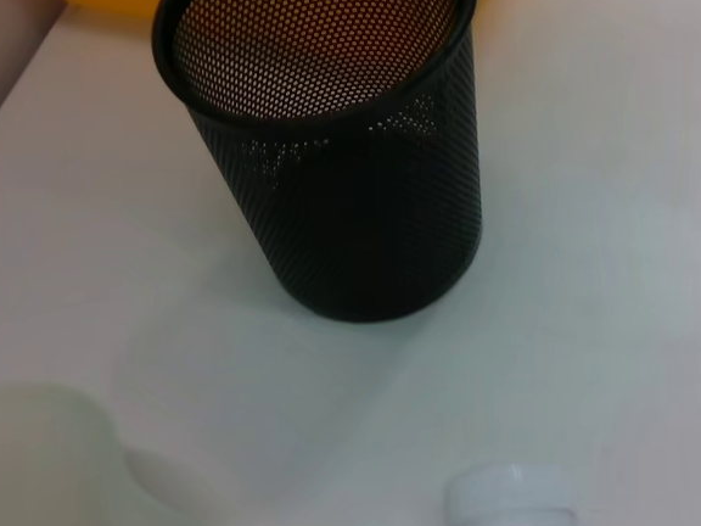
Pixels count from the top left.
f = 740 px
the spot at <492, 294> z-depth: 25.3 centimetres
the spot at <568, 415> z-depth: 22.6 centimetres
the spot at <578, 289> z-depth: 24.8 centimetres
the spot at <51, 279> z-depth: 29.3 centimetres
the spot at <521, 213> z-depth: 26.8 centimetres
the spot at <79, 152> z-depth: 32.7 centimetres
